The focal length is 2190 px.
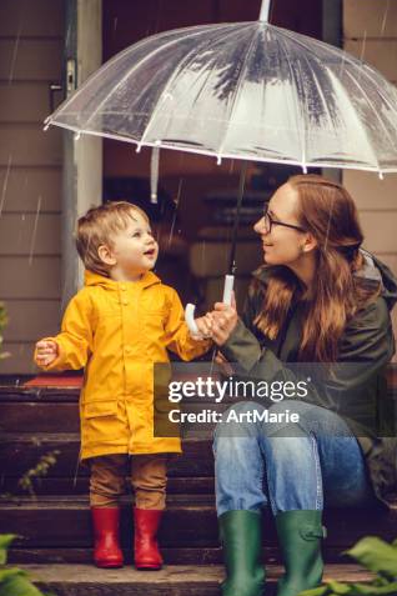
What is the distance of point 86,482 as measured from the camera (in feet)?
24.5

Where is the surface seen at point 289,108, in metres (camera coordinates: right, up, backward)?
(0.25, 0.53, -6.06)

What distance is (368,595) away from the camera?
4514 millimetres

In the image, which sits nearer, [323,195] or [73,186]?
[323,195]

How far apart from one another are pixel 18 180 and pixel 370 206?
1.73m

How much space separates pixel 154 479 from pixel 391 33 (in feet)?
13.7

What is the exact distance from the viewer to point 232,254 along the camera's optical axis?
20.6 feet

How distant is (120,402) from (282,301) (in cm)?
59

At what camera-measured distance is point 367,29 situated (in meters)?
10.3

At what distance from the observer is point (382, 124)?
6.28m

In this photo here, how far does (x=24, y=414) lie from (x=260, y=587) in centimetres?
209

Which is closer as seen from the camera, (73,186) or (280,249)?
(280,249)

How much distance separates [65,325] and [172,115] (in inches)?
37.0

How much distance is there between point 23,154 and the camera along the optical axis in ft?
35.0

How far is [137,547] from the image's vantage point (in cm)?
673

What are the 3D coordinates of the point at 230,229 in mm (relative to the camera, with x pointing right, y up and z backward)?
(197, 425, -13562)

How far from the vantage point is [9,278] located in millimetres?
10665

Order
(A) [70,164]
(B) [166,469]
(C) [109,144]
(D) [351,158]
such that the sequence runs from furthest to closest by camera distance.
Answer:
(C) [109,144] > (A) [70,164] > (B) [166,469] > (D) [351,158]

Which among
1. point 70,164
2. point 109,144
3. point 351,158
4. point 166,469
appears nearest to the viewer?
point 351,158

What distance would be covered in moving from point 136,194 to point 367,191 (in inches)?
145

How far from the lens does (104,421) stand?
264 inches

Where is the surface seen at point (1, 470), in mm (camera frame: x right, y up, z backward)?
(-673, -590, -7518)

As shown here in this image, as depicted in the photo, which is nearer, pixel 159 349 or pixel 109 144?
pixel 159 349
